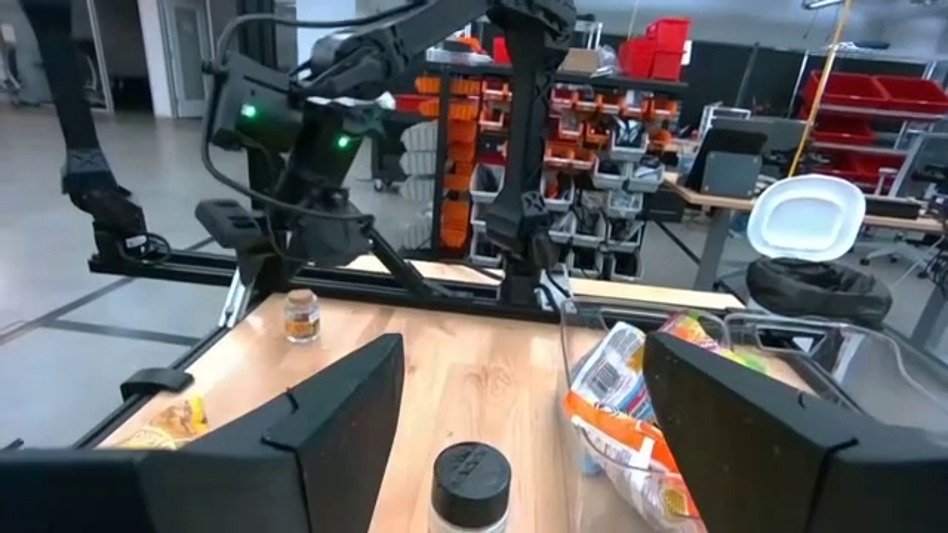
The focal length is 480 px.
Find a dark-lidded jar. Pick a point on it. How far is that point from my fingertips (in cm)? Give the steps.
Where the fingertips would meet: pixel (524, 352), depth ≈ 10.9 cm
Dark-lidded jar: pixel (473, 481), depth ≈ 26.0 cm
Ahead = object depth − fingertip depth = 26.0 − 10.9 = 15.1 cm
Right of the fingertips ≈ -1.3 cm
Down from the fingertips ≈ 9.7 cm
Straight-line distance = √(ahead² + right² + down²) = √(15.1² + (-1.3)² + 9.7²) = 18.0 cm
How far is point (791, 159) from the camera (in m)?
2.28
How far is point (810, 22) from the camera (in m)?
4.45
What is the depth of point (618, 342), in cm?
43.2
